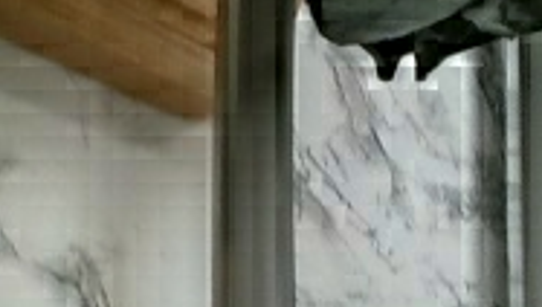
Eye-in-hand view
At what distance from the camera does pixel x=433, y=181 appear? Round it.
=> 34 cm
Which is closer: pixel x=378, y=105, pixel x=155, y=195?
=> Pixel x=155, y=195
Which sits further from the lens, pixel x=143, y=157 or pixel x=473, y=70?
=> Pixel x=473, y=70
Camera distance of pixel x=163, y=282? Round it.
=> 25 cm
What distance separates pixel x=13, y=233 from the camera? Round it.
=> 23 cm
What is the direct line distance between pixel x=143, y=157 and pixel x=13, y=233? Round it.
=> 5 cm
